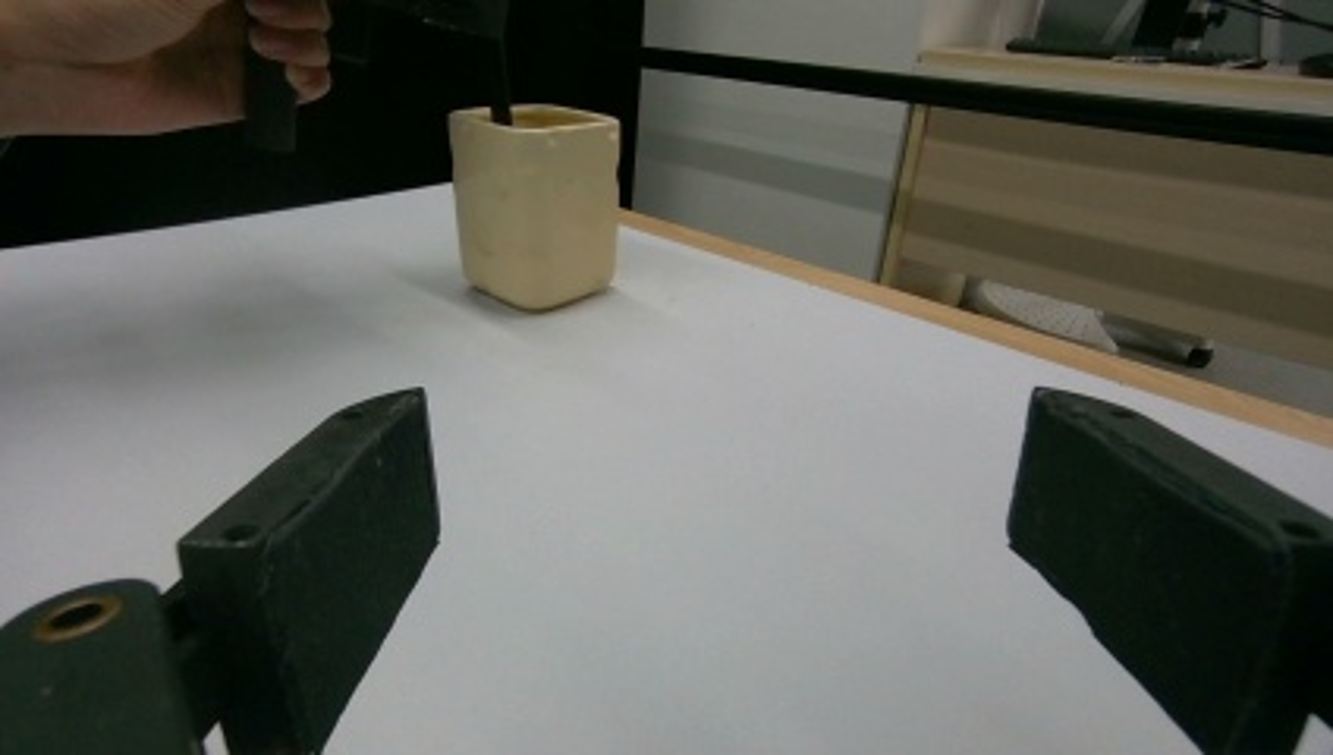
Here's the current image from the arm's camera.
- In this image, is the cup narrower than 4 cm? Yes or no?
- No.
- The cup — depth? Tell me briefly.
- Roughly 37.5 cm from the viewpoint.
